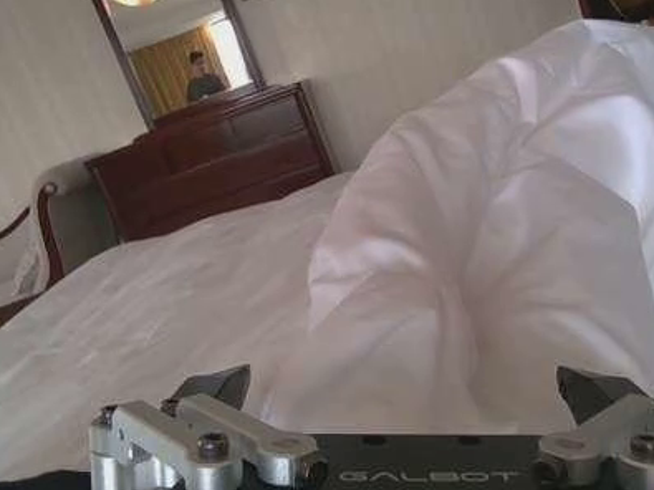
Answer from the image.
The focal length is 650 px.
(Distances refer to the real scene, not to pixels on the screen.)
| the spot at (181, 163) to the spot at (230, 280) dist | 2.3 metres |
| the spot at (586, 326) to the spot at (4, 63) dist | 4.0 metres |
| the spot at (139, 192) to the spot at (177, 68) dist | 0.8 metres |
| depth at the spot at (230, 280) | 1.1 metres |
| measured depth of the spot at (177, 68) | 3.6 metres |
| the spot at (4, 63) z-depth | 3.7 metres |
| the spot at (139, 192) z distance from camera | 3.4 metres |
